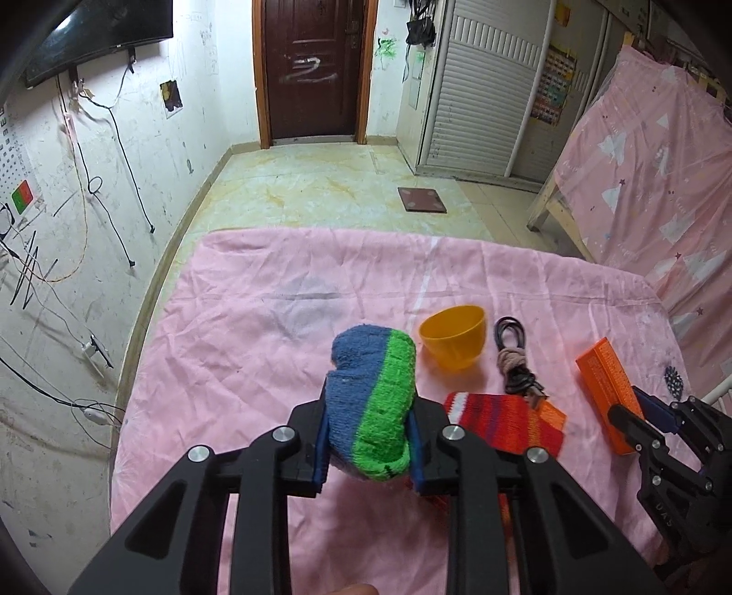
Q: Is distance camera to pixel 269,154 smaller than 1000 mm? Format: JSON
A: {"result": false}
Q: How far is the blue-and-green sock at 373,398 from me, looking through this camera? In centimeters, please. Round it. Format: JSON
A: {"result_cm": 9}
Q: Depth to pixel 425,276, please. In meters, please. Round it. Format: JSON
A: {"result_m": 0.21}
